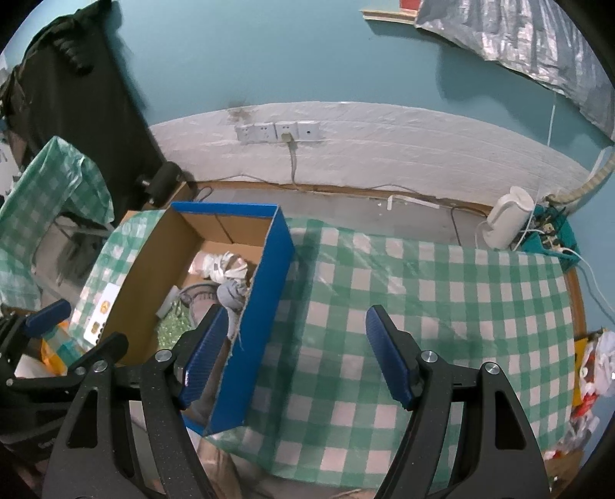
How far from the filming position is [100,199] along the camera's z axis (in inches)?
22.74

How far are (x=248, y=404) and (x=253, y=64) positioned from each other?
0.883 m

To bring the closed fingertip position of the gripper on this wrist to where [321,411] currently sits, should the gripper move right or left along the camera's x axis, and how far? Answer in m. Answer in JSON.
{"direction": "right", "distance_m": 0.030}

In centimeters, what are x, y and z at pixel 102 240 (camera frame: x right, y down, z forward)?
(-116.4, -5.1, 106.1)

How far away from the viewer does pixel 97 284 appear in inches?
17.28

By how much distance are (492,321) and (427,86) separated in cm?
65.7

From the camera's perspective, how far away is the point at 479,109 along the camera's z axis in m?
0.491

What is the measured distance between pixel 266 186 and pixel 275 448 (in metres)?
1.014

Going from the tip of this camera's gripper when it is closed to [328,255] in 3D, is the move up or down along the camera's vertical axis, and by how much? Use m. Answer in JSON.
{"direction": "up", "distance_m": 0.026}

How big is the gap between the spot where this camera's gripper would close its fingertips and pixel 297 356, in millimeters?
201

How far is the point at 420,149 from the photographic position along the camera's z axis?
0.709m

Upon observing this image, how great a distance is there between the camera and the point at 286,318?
33.6 centimetres

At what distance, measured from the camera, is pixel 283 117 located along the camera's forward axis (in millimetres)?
758

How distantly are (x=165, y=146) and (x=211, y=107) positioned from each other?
0.392 metres

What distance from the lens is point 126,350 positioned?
4.66 inches

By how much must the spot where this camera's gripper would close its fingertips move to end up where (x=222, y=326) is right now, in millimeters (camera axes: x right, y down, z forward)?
(-36, 0, -26)

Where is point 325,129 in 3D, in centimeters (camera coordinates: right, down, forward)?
(9.9, -42.0, 76.3)

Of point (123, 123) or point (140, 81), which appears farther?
point (123, 123)

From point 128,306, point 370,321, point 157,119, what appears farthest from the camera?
point 157,119

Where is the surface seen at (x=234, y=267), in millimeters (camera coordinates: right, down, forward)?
(-98, 29, 361)

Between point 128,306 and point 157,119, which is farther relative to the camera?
point 157,119

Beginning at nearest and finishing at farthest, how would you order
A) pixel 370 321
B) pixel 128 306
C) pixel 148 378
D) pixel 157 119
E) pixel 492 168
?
pixel 148 378
pixel 370 321
pixel 128 306
pixel 492 168
pixel 157 119

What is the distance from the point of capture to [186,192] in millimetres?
1081

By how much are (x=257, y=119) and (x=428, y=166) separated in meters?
0.662

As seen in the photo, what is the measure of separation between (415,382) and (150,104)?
1216 millimetres

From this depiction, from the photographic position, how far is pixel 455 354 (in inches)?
10.94
